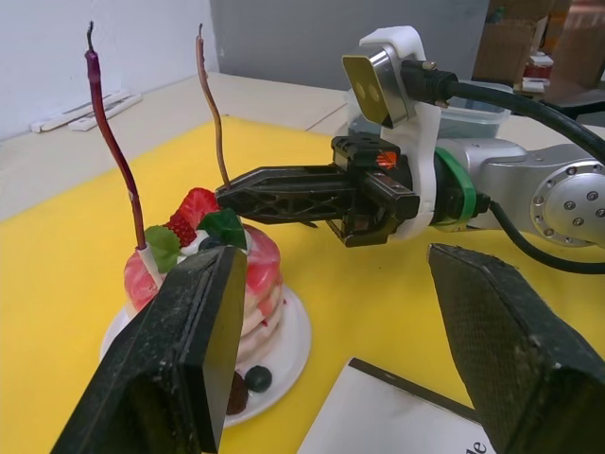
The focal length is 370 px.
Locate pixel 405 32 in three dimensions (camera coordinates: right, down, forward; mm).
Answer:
(48, -87, 169)

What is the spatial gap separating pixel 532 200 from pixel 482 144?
0.045m

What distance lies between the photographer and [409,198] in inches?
6.92

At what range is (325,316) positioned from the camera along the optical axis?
0.783 ft

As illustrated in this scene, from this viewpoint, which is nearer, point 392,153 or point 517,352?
point 517,352

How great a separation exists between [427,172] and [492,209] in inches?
1.99

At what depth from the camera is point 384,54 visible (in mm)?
166

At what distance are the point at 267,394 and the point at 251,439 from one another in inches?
0.84

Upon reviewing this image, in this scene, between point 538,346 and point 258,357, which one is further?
point 258,357

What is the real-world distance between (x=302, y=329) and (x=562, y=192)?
0.169m

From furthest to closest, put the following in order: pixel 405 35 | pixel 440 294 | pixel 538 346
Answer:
pixel 405 35
pixel 440 294
pixel 538 346

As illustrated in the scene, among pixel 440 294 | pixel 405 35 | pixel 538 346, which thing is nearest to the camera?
pixel 538 346

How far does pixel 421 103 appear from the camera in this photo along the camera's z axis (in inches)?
6.99

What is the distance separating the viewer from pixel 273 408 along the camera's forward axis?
0.190m

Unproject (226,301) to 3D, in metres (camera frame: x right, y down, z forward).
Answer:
(-0.015, 0.015, 0.075)

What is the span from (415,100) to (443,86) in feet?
0.078

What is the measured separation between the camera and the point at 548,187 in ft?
0.696

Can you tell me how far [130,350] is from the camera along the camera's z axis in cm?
6.0

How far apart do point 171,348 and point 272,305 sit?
145 mm

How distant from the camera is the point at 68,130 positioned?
54.6 centimetres

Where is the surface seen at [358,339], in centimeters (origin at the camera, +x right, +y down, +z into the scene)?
(3.5, 6.8, 22.5)

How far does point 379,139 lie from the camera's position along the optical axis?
22.0 centimetres

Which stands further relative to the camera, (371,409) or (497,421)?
(371,409)
